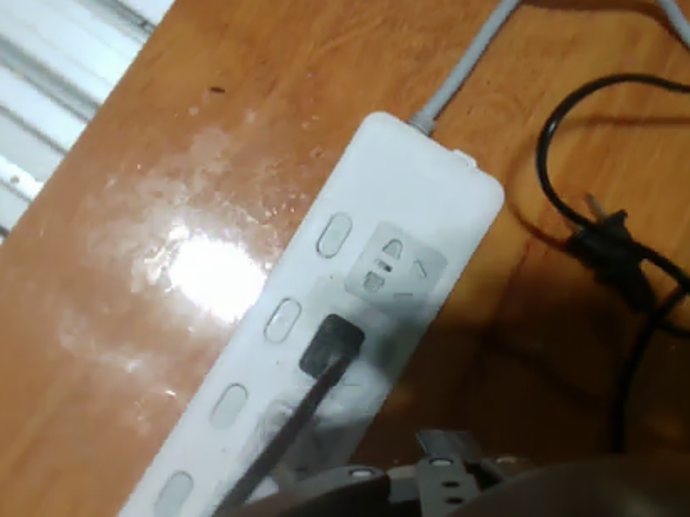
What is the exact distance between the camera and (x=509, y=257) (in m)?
0.358

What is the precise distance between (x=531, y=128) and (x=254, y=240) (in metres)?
0.140

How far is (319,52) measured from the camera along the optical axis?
355 millimetres

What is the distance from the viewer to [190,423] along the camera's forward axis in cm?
31.1

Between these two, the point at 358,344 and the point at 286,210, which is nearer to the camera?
the point at 358,344

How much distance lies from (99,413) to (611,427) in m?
0.236

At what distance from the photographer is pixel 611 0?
368mm

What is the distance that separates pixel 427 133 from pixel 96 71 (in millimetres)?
154

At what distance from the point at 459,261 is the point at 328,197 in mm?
62

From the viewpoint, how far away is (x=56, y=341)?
13.31 inches

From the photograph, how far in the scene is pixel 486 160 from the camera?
0.359m

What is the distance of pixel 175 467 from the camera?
1.016ft

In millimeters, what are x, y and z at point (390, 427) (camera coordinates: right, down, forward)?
(21, 78, 349)

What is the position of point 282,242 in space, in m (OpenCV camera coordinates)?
(-0.029, -0.007, 0.349)

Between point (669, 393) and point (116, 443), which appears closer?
point (116, 443)

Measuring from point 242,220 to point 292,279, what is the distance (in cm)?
4.8

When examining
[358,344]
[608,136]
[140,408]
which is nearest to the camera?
[358,344]

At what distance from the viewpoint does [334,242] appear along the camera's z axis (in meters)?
0.319

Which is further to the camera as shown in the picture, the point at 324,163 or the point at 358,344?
the point at 324,163

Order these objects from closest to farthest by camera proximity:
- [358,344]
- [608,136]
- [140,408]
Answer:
[358,344]
[140,408]
[608,136]

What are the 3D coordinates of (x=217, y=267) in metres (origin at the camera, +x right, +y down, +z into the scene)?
(-0.059, 0.004, 0.346)

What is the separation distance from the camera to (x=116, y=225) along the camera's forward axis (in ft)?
1.126

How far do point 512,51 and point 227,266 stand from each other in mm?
167
